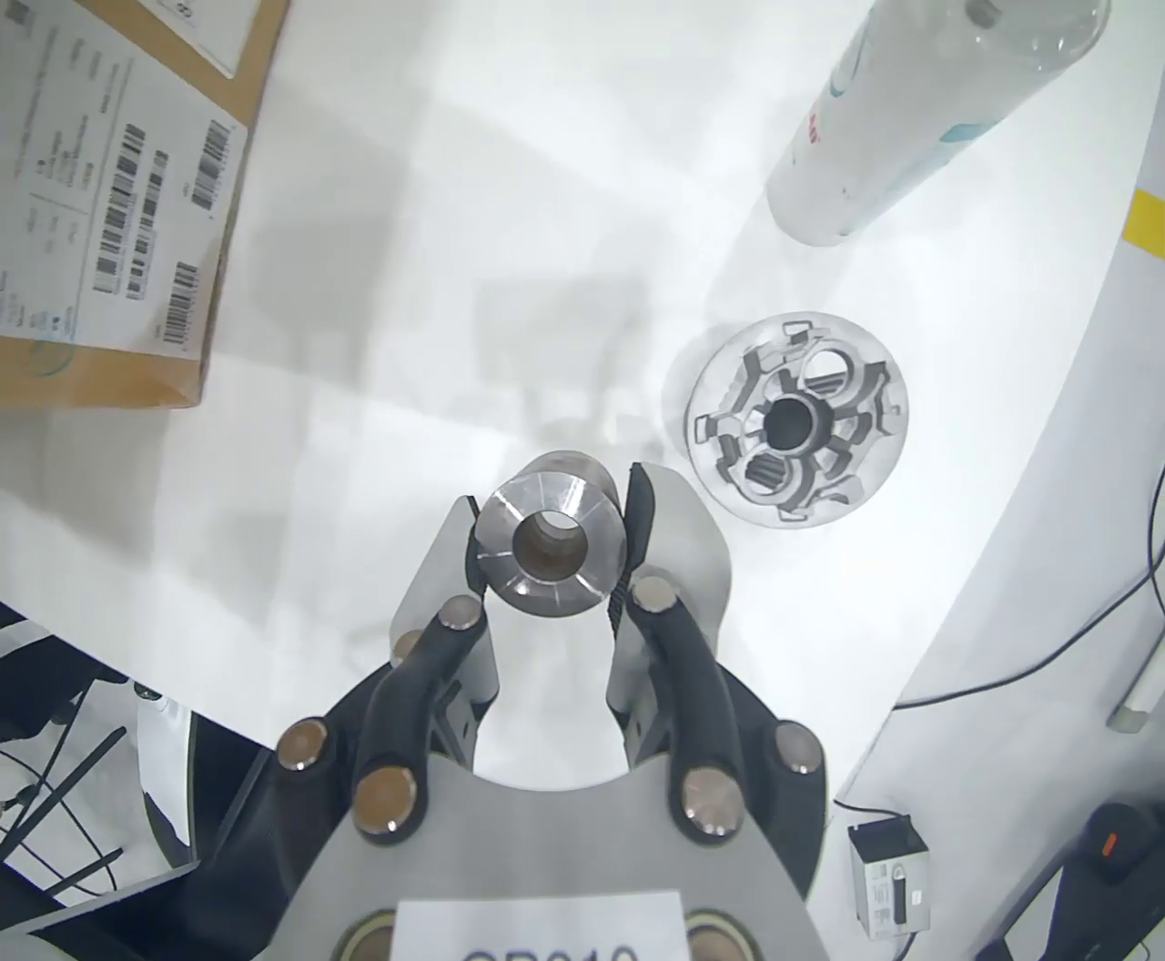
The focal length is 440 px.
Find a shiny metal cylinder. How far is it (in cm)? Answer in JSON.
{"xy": [560, 505], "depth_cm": 10.7}
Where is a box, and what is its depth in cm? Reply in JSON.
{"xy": [127, 105], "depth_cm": 12.4}
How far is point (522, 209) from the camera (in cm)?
16.9
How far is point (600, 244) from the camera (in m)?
0.168
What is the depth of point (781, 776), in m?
0.064
